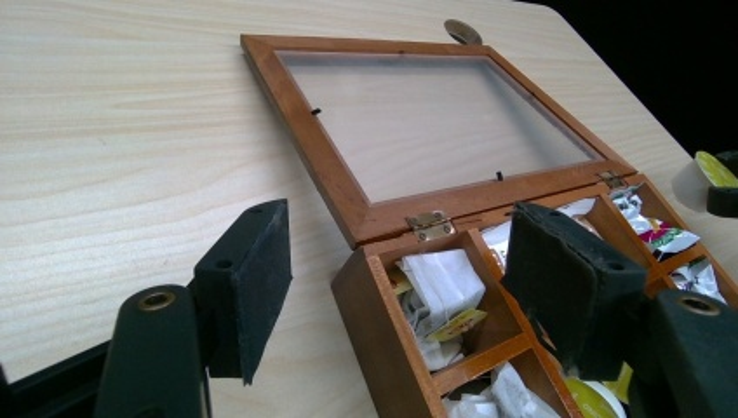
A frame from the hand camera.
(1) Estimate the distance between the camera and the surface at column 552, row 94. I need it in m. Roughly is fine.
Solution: 0.43 meters
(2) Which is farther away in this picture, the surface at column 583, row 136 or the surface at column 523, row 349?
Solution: the surface at column 583, row 136
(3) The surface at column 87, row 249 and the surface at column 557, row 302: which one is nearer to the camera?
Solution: the surface at column 557, row 302
